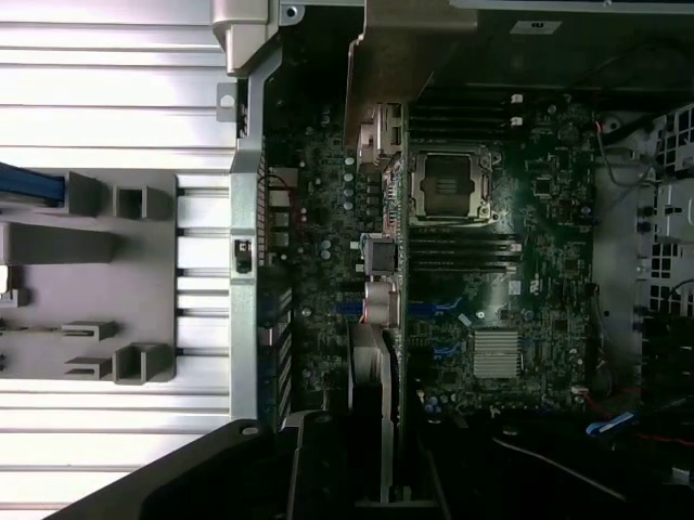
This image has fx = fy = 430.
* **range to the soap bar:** no soap bar in view
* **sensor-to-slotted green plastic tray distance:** not in this picture
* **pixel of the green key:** not in view
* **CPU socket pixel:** x=447, y=184
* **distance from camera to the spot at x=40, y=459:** 43 cm
